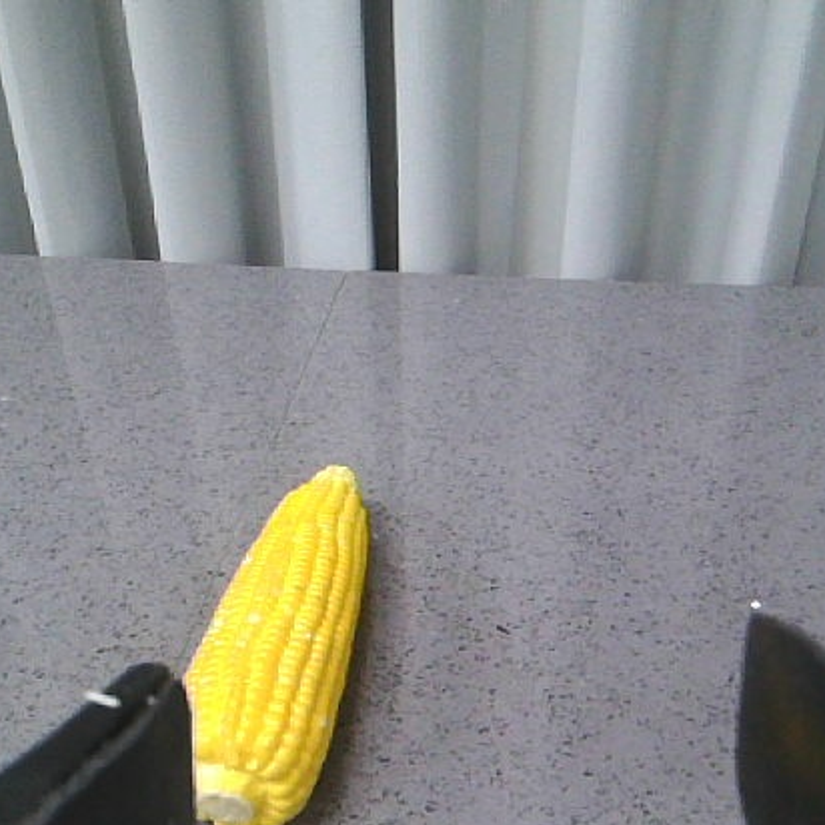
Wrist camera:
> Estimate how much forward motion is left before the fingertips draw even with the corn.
168 millimeters.
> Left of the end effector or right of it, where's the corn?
Left.
